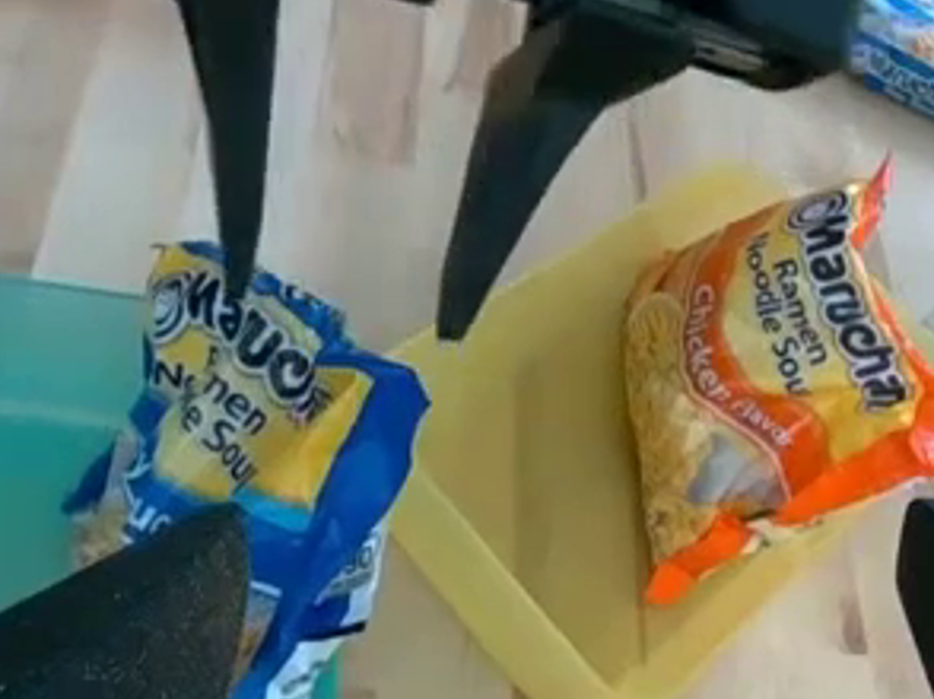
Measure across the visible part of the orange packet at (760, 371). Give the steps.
Actual span: about 10.2 cm
Endpoints: (712, 234), (813, 521)
Span in pixels = sqrt((813 - 712)^2 + (521 - 234)^2) = 304 px
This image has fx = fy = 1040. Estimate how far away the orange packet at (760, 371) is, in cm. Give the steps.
Distance from the camera = focal length * actual span / span in pixels = 1040 * 10.2 / 304 = 34.9 cm
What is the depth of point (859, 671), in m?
0.364
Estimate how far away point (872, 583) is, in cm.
38.4
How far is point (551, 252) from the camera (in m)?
0.424
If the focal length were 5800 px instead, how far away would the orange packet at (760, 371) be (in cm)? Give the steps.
Distance from the camera = focal length * actual span / span in pixels = 5800 * 10.2 / 304 = 194.6 cm
